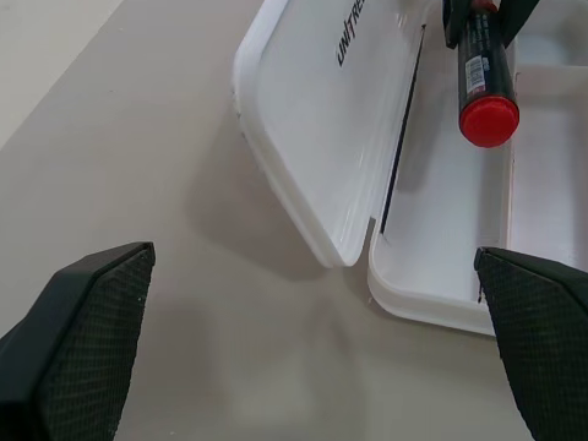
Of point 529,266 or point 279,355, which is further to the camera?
point 279,355

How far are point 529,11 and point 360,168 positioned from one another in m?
0.112

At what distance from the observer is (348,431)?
0.503 ft

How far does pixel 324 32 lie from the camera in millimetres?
149

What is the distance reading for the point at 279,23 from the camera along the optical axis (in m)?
0.124

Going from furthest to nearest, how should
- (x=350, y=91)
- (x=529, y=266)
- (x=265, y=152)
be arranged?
(x=350, y=91), (x=265, y=152), (x=529, y=266)

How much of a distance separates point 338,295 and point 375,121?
67 mm

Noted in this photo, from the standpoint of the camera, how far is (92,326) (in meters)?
0.069

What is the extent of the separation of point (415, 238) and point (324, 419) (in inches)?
2.89

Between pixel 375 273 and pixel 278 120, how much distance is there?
0.065 meters

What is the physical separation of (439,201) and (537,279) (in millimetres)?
114

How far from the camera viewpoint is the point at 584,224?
178 millimetres

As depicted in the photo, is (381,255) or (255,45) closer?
(255,45)

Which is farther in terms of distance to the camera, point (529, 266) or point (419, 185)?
point (419, 185)

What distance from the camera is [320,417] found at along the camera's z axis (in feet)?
0.517

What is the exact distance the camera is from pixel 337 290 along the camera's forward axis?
18.3 cm

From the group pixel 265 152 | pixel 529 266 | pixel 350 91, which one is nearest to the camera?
pixel 529 266

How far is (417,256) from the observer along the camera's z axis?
0.179 metres

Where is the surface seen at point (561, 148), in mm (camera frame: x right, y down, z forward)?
(110, -29, 200)

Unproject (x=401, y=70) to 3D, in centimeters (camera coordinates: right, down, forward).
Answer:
(4.6, -6.4, 21.0)

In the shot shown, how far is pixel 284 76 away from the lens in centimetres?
12.7

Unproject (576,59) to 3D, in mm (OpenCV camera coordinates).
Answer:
(133, -76, 230)

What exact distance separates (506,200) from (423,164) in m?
0.036
